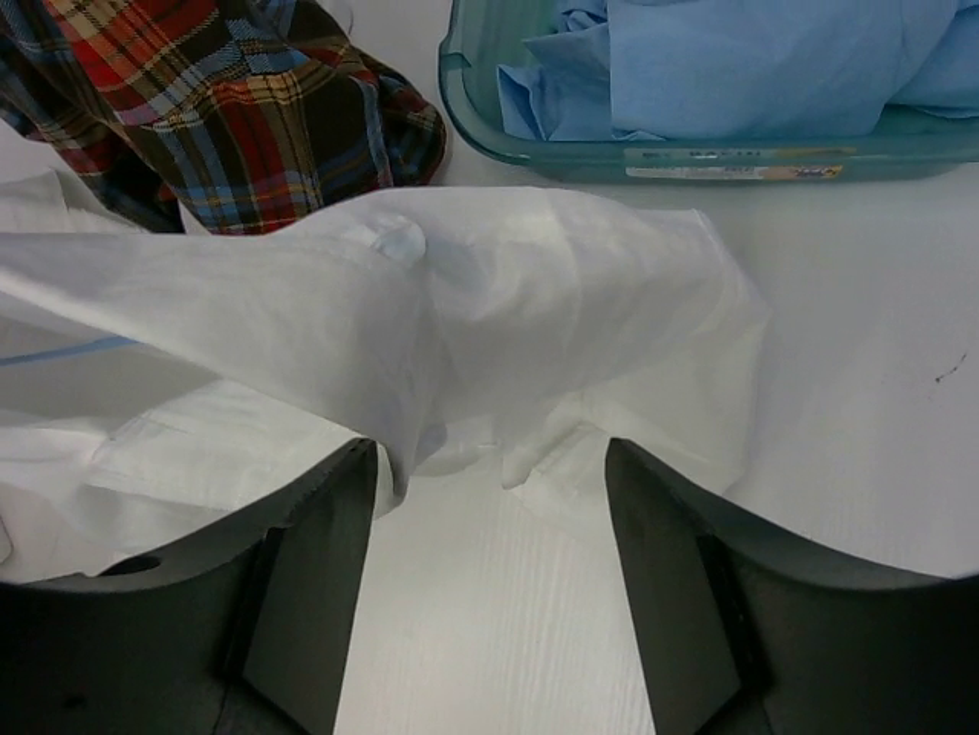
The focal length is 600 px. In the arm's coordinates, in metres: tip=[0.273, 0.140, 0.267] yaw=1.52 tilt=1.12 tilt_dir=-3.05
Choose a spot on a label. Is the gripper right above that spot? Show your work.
Label: at (678, 172)
Where the gripper would land: (610, 488)
Error right in the image ≈ 0.058 m
Error up in the image ≈ 0.191 m
Image right, in the arm's axes = (cos(yaw), sin(yaw)) = (cos(1.52), sin(1.52)) = (0.051, 0.999)
Image up, in the arm's axes = (-sin(yaw), cos(yaw)) = (-0.999, 0.051)
Move = error right · image right + error up · image up = 0.058 · (0.051, 0.999) + 0.191 · (-0.999, 0.051) = (-0.188, 0.068) m
Goal = tip + move = (0.273, 0.140) + (-0.188, 0.068) = (0.085, 0.208) m
Distance to move = √((-0.188)² + 0.068²) = 0.200 m
Lined up (within 0.02 m)? 0.200 ≥ 0.02, so no
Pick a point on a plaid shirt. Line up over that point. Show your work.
Plaid shirt: at (242, 111)
Where the gripper would land: (610, 488)
Error right in the image ≈ -0.127 m
Error up in the image ≈ 0.159 m
Image right, in the arm's axes = (cos(yaw), sin(yaw)) = (cos(1.52), sin(1.52)) = (0.051, 0.999)
Image up, in the arm's axes = (-sin(yaw), cos(yaw)) = (-0.999, 0.051)
Move = error right · image right + error up · image up = -0.127 · (0.051, 0.999) + 0.159 · (-0.999, 0.051) = (-0.165, -0.119) m
Goal = tip + move = (0.273, 0.140) + (-0.165, -0.119) = (0.108, 0.021) m
Distance to move = √((-0.165)² + (-0.119)²) = 0.203 m
Lined up already (within 0.02 m)? 0.203 ≥ 0.02, so no
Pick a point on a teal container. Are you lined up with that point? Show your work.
Teal container: at (912, 144)
Where the gripper would land: (610, 488)
Error right in the image ≈ 0.180 m
Error up in the image ≈ 0.177 m
Image right, in the arm's axes = (cos(yaw), sin(yaw)) = (cos(1.52), sin(1.52)) = (0.051, 0.999)
Image up, in the arm's axes = (-sin(yaw), cos(yaw)) = (-0.999, 0.051)
Move = error right · image right + error up · image up = 0.180 · (0.051, 0.999) + 0.177 · (-0.999, 0.051) = (-0.168, 0.189) m
Goal = tip + move = (0.273, 0.140) + (-0.168, 0.189) = (0.105, 0.329) m
Distance to move = √((-0.168)² + 0.189²) = 0.253 m
Lined up (within 0.02 m)? 0.253 ≥ 0.02, so no
